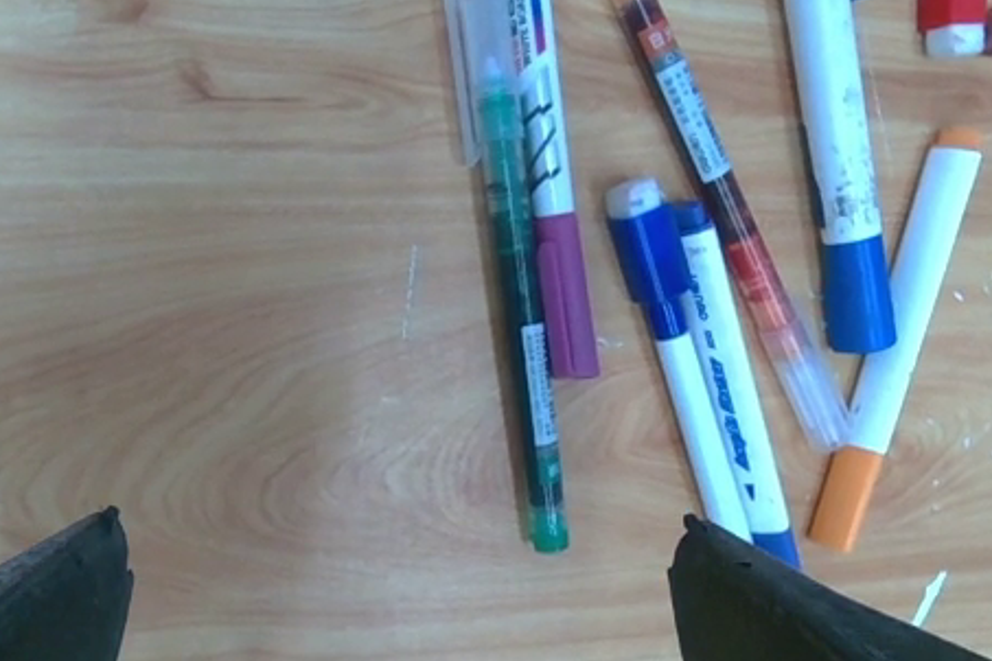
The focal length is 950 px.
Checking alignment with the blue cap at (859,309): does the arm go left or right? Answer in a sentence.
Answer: I'm going with right.
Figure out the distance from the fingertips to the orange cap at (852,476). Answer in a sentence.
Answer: I'd put it at 0.17 m.
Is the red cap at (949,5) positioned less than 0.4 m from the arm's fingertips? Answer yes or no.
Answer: yes
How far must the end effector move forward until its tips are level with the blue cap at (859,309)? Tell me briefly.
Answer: Still 0.10 m.
